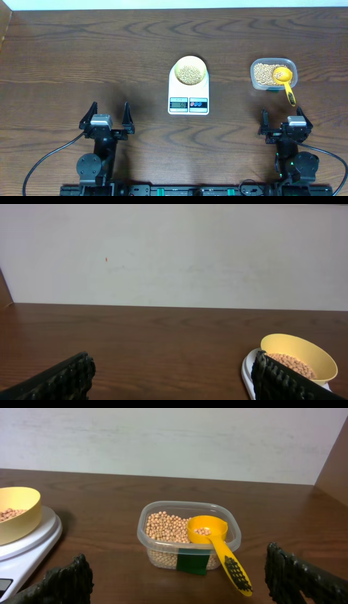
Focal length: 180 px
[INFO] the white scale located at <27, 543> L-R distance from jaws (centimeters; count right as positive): -22.6
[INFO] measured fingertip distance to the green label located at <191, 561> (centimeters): 18.0
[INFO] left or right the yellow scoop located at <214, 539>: right
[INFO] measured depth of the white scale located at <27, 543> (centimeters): 27.1
